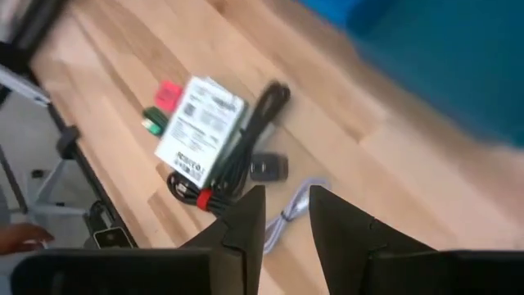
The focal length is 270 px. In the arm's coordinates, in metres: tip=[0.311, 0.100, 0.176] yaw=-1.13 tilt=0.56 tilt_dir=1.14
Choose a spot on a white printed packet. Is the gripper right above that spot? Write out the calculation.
White printed packet: at (201, 132)
Spot straight below the gripper: (339, 176)
Error right in the picture ~ -0.157 m
Error up in the picture ~ 0.052 m
Picture right, in the arm's axes = (cos(yaw), sin(yaw)) = (cos(-1.13), sin(-1.13)) = (0.427, -0.904)
Picture up, in the arm's axes = (-sin(yaw), cos(yaw)) = (0.904, 0.427)
Move = error right * picture right + error up * picture up = -0.157 * (0.427, -0.904) + 0.052 * (0.904, 0.427) = (-0.020, 0.164) m
Target = tip + move = (0.311, 0.100) + (-0.020, 0.164) = (0.291, 0.264) m
Distance to move = sqrt((-0.020)**2 + 0.164**2) = 0.165 m
Lined up (within 0.02 m)? 0.165 >= 0.02, so no
